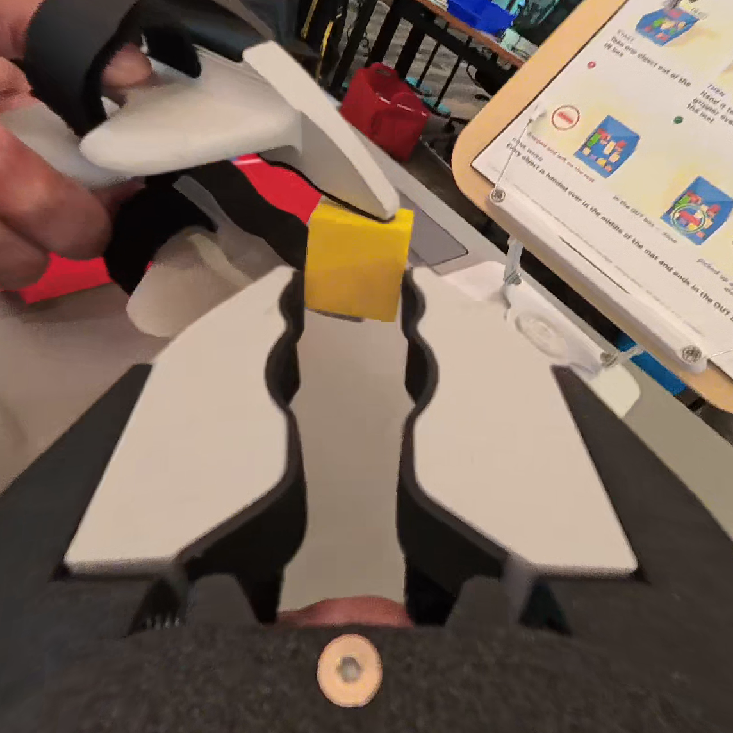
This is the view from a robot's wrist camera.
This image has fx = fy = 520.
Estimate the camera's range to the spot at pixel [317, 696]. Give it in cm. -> 5.1 cm
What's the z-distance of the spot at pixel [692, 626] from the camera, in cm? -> 6.1 cm
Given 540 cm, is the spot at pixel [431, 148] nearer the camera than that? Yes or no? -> yes
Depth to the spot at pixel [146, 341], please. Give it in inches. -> 13.6 in
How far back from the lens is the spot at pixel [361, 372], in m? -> 0.418 m
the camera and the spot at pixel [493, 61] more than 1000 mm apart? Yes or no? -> yes
